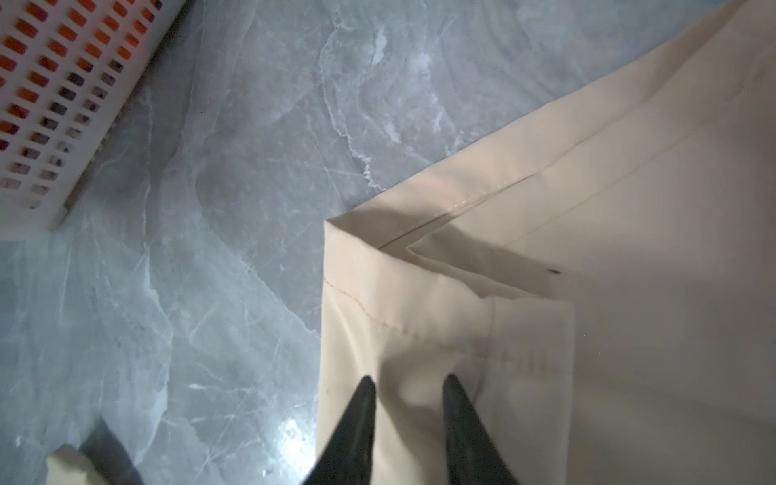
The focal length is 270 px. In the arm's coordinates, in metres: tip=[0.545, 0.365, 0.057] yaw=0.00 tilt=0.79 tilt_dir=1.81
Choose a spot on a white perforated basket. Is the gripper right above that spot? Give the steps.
White perforated basket: at (103, 54)
Going straight down, the gripper lands at: (418, 372)
Gap right in the picture ≈ -0.207 m
Gap up in the picture ≈ 0.184 m
Picture right, in the arm's axes = (cos(yaw), sin(yaw)) = (cos(0.00), sin(0.00)) = (1.000, 0.000)
Picture up, in the arm's axes = (-sin(yaw), cos(yaw)) = (0.000, 1.000)
Move = gap right × picture right + gap up × picture up = -0.207 × (1.000, 0.000) + 0.184 × (0.000, 1.000) = (-0.207, 0.184) m
New position = tip + move = (0.545, 0.365) + (-0.207, 0.184) = (0.338, 0.549) m
Length of the move = √((-0.207)² + 0.184²) = 0.277 m
Lined up (within 0.02 m)? 0.277 ≥ 0.02, so no
